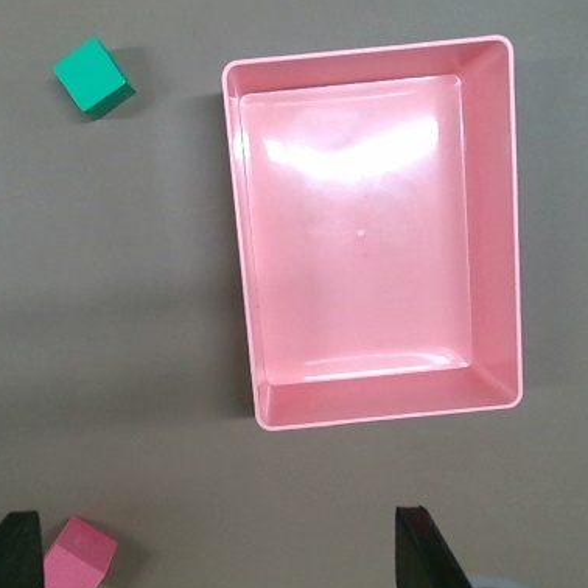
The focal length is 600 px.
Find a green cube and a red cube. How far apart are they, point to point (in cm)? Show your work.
Green cube: at (92, 77), depth ≈ 54.0 cm
Red cube: at (77, 565), depth ≈ 60.9 cm
Difference in the image plane ≈ 47.2 cm
Depth difference = 60.9 - 54.0 = 6.9 cm
Straight-line distance = sqrt(difference in the image plane^2 + depth difference^2) = sqrt(47.2^2 + 6.9^2) = 47.7 cm
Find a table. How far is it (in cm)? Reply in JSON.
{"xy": [217, 545], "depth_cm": 66.7}
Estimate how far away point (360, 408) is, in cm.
55.8
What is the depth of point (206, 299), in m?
0.62
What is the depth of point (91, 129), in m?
0.59
